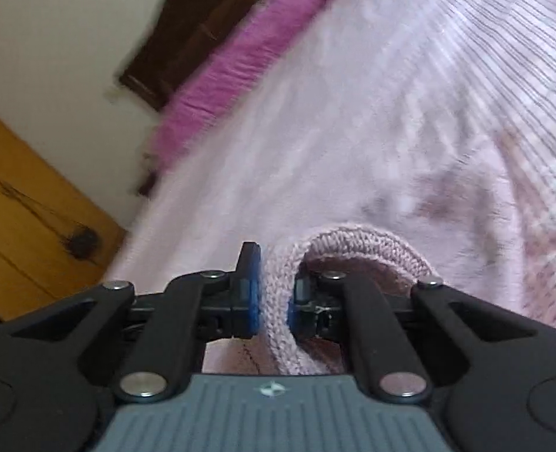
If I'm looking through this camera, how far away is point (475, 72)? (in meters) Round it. 0.30 meters.
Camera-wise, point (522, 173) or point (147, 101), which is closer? Point (522, 173).
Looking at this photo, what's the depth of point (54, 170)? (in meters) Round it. 2.76 meters.
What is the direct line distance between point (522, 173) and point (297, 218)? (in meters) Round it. 0.24 meters.
